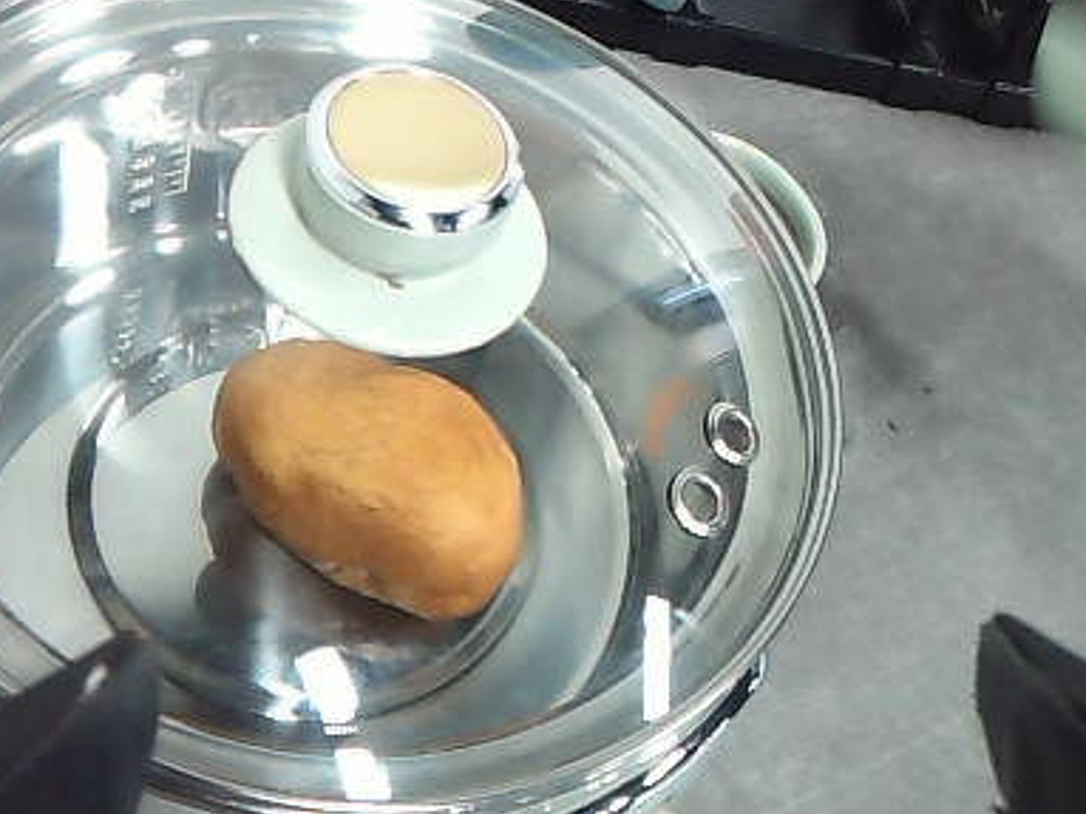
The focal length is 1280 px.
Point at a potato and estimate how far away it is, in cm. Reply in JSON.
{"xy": [364, 460], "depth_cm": 32.9}
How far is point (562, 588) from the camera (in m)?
0.390
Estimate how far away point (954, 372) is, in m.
0.559
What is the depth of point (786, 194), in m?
0.410
